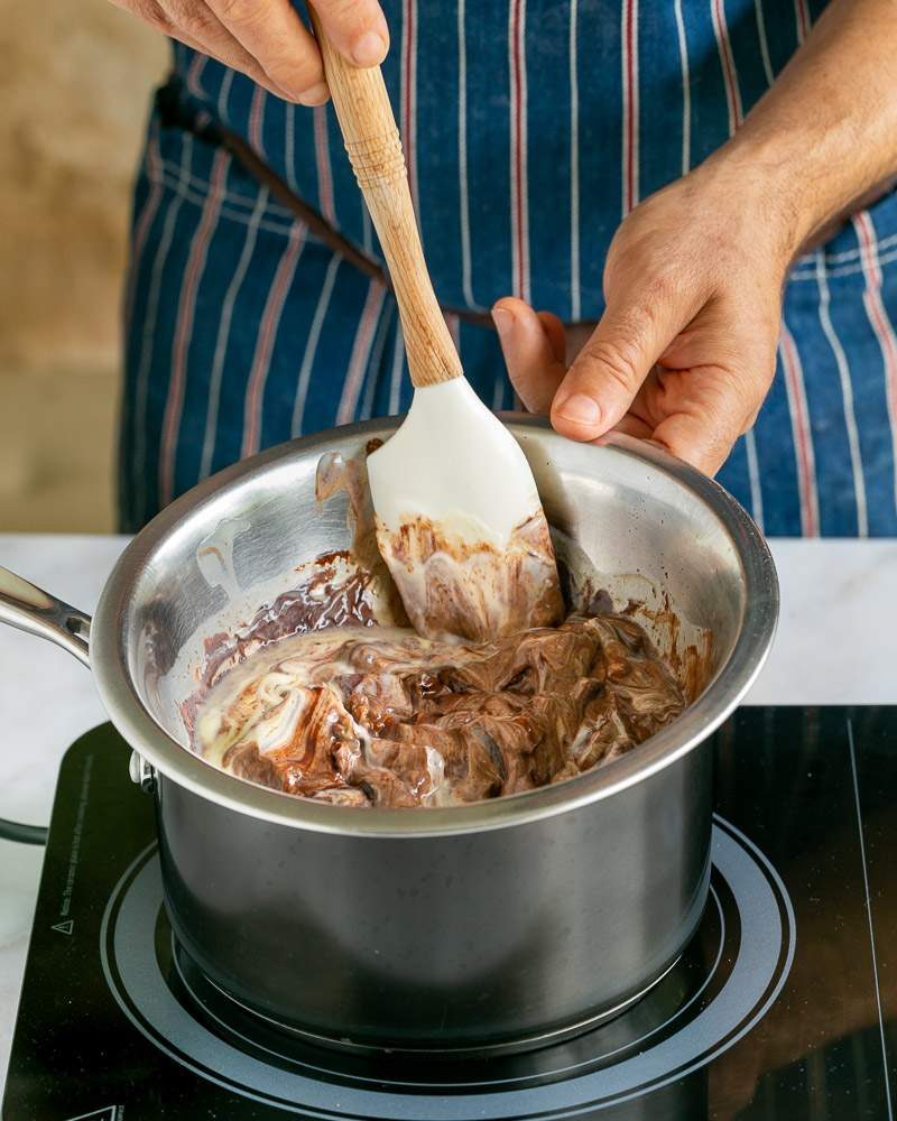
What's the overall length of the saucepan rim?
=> Probably 0.190 metres.
